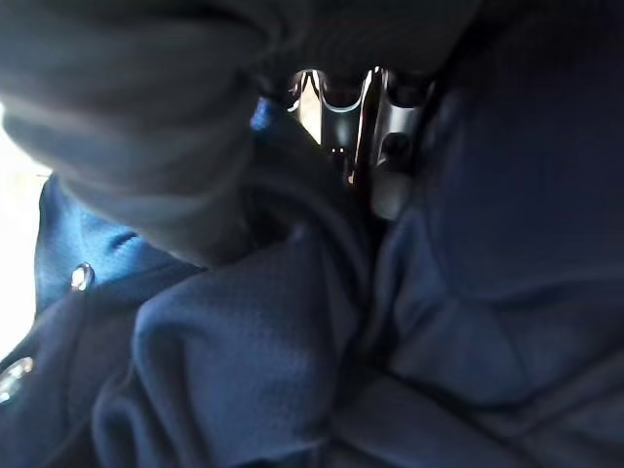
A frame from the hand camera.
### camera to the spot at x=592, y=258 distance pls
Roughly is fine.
8 centimetres

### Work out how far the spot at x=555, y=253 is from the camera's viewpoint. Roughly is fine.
8 centimetres

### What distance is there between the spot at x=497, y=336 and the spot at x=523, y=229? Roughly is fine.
3 centimetres

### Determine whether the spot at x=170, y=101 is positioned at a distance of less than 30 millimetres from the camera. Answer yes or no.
no

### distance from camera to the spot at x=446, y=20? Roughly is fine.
7 centimetres

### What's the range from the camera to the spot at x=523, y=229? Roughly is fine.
9 centimetres

